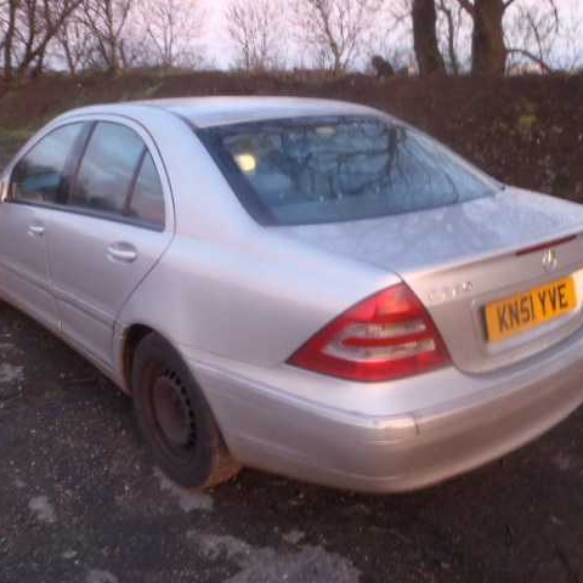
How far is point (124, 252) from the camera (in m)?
2.28
